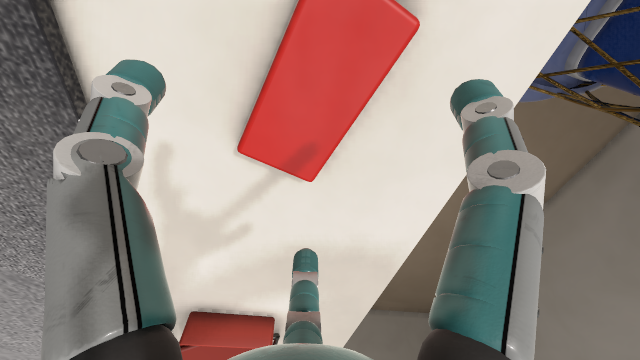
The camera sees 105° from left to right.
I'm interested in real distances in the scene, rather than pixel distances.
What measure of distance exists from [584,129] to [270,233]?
1498mm

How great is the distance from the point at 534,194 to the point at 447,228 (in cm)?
163.5

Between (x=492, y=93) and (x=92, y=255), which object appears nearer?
(x=92, y=255)

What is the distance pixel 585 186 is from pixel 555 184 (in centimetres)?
10.9

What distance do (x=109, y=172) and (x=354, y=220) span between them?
31.0cm

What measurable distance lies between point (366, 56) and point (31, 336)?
801mm

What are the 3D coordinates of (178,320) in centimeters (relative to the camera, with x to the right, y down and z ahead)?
(-29.7, 29.4, 52.0)

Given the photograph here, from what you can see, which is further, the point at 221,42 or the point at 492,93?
the point at 221,42

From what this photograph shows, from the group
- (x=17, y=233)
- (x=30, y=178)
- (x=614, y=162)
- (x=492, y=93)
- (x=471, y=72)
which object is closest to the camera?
(x=492, y=93)

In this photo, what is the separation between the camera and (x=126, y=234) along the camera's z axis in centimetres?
5.3

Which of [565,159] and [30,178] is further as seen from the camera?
[565,159]

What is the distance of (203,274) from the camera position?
41.9 centimetres

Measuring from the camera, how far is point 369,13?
18.2cm

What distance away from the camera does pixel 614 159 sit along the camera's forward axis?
1.13 m

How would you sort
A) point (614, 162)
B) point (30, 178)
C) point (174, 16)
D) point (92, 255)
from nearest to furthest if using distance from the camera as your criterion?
point (92, 255)
point (174, 16)
point (30, 178)
point (614, 162)

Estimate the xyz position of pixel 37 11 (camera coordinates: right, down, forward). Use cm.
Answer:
(-20.2, -12.0, 17.7)

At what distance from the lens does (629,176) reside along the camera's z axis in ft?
3.52

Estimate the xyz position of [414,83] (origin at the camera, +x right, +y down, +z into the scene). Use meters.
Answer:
(0.089, -0.091, 0.234)

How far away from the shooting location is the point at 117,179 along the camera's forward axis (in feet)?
0.20

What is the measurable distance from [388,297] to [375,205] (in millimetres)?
1969

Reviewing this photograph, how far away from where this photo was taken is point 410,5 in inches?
7.75

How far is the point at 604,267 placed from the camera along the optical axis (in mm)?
1110

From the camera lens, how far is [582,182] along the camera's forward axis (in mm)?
1238
